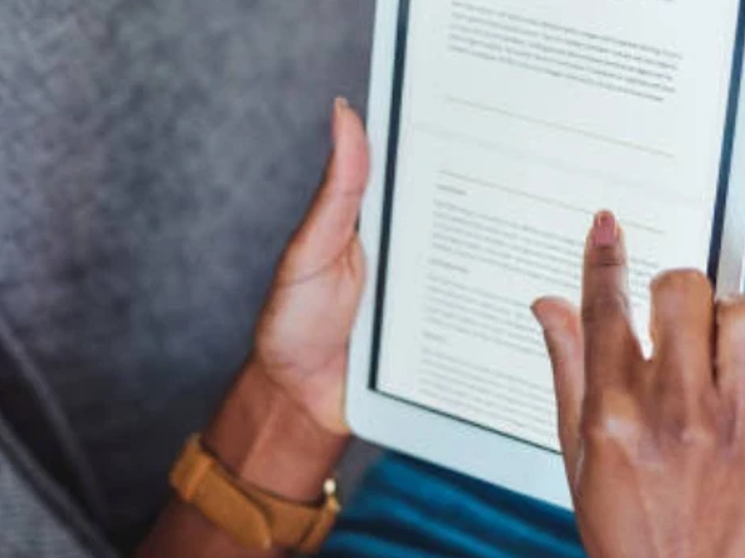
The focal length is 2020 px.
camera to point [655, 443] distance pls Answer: Approximately 57.2 centimeters
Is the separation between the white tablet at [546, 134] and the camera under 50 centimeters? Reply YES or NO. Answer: NO
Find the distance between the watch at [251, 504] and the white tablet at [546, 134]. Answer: Approximately 18.4 centimeters
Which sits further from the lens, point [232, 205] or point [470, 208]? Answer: Point [232, 205]
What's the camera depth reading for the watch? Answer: Approximately 73.5 centimeters
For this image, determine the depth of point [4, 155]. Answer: Approximately 75.3 centimeters
